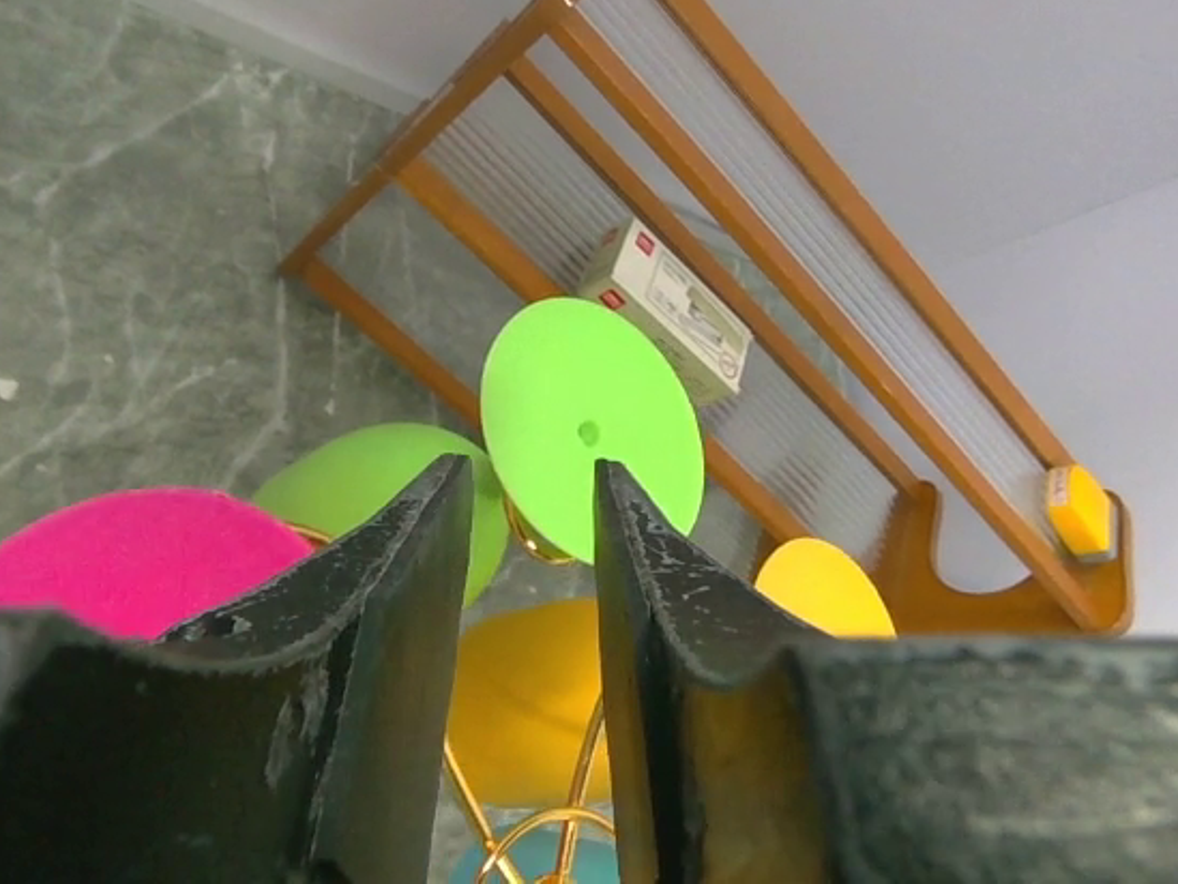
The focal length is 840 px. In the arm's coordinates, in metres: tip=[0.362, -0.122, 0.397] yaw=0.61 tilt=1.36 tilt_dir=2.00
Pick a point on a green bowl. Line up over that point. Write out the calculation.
Green bowl: pixel (361, 485)
Spot straight below the gripper: (93, 649)
Error right in the image ≈ 0.021 m
Error up in the image ≈ 0.034 m
Image right, in the arm's axes = (cos(yaw), sin(yaw)) = (cos(0.61), sin(0.61)) = (0.820, 0.573)
Image up, in the arm's axes = (-sin(yaw), cos(yaw)) = (-0.573, 0.820)
Move = error right × image right + error up × image up = 0.021 × (0.820, 0.573) + 0.034 × (-0.573, 0.820) = (-0.002, 0.040) m
Goal = tip + move = (0.362, -0.122) + (-0.002, 0.040) = (0.360, -0.082) m
Distance to move = √((-0.002)² + 0.040²) = 0.040 m
Lined up before the move (within 0.02 m)? 0.040 ≥ 0.02, so no
